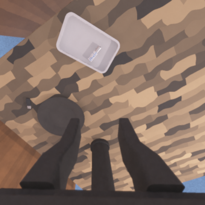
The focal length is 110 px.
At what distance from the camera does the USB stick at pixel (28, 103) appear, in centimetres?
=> 40.2 centimetres
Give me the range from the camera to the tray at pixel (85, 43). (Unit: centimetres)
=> 34.0 centimetres
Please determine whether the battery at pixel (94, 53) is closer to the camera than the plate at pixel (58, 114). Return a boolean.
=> true
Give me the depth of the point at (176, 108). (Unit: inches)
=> 19.0 inches
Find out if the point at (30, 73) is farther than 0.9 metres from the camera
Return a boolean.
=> false
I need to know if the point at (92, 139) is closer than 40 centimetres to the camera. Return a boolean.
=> false
